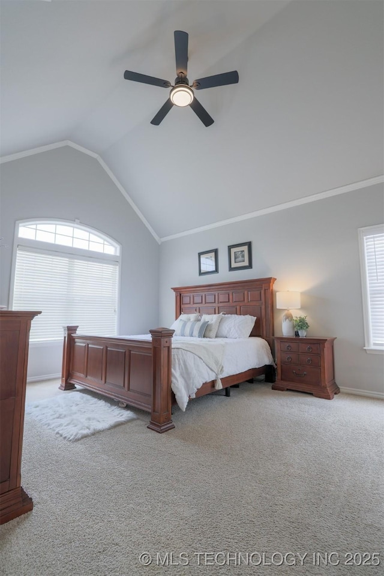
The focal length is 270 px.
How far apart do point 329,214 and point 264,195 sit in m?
1.08

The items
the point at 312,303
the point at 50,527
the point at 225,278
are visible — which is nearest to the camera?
the point at 50,527

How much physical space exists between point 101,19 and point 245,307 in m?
4.01

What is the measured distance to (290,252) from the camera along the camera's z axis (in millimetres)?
4453

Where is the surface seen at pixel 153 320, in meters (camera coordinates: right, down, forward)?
(-0.90, 0.74, 6.34)

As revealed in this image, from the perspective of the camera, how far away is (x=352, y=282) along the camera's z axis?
3.79 meters

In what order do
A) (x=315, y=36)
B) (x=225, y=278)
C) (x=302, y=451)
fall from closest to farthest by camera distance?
(x=302, y=451), (x=315, y=36), (x=225, y=278)

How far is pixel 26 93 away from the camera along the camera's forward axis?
2963 millimetres

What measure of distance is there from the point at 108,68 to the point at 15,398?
3.61 metres

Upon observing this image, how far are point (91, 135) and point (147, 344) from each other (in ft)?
13.3

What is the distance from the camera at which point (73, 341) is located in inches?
153

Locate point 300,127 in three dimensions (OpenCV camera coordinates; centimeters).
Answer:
(144, -212, 362)

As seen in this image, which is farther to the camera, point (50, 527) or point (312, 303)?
point (312, 303)

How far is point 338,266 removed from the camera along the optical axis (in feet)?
12.9

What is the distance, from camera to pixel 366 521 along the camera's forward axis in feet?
4.56

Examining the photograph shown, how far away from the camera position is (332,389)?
3621mm

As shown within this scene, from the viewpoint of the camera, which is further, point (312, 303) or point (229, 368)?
point (312, 303)

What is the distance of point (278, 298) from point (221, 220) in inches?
82.1

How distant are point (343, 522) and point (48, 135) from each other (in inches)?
217

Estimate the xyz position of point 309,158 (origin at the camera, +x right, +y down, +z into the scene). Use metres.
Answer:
(1.67, -1.83, 3.88)

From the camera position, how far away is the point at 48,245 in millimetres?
4664

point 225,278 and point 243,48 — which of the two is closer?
point 243,48

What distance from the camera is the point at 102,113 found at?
13.9 feet
